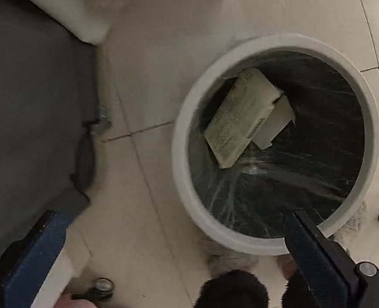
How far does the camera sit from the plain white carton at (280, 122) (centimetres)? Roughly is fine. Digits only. 41
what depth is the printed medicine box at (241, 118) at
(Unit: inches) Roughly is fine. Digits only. 14
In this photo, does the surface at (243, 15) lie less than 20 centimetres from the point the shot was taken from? No.
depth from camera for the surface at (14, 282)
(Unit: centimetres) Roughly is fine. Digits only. 7
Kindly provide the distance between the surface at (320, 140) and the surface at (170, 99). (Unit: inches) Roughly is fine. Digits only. 11
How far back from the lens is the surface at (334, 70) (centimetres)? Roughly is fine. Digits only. 25
